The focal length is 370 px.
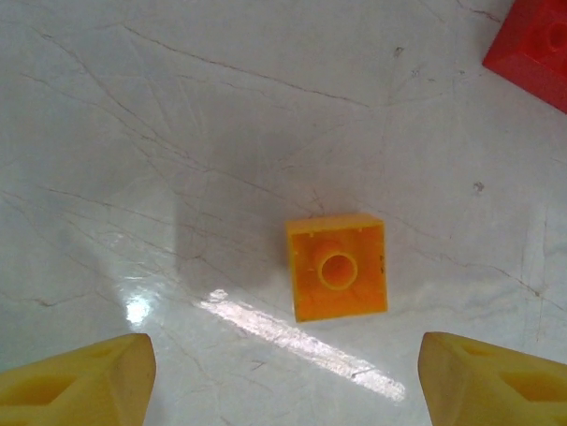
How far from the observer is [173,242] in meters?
0.137

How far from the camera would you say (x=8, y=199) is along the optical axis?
130mm

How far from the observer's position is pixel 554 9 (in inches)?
4.56

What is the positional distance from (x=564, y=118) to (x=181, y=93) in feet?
0.478

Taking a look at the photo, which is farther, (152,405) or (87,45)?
(152,405)

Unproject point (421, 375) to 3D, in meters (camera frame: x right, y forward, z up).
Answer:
(0.035, 0.092, -0.041)

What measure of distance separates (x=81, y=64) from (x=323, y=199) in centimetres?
9.7

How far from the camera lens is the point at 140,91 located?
128 mm

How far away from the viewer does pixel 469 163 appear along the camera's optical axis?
141 mm

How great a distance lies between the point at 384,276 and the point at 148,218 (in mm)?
86

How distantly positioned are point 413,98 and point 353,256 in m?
0.063

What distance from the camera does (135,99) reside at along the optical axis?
12.8 centimetres

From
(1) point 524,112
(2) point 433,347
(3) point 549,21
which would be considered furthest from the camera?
(1) point 524,112

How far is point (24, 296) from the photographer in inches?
5.33

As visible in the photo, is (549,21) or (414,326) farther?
(414,326)

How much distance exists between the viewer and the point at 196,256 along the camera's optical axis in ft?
0.454

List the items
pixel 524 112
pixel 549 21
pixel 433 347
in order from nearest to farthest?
1. pixel 433 347
2. pixel 549 21
3. pixel 524 112

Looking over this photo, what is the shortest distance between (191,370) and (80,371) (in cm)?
8.2

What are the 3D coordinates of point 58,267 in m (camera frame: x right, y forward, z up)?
(-0.083, 0.135, -0.020)

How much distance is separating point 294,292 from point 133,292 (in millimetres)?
63

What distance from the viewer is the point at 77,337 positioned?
0.139 m

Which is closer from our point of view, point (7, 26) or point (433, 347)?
point (433, 347)

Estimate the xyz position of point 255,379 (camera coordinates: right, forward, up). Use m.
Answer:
(-0.011, 0.148, -0.067)
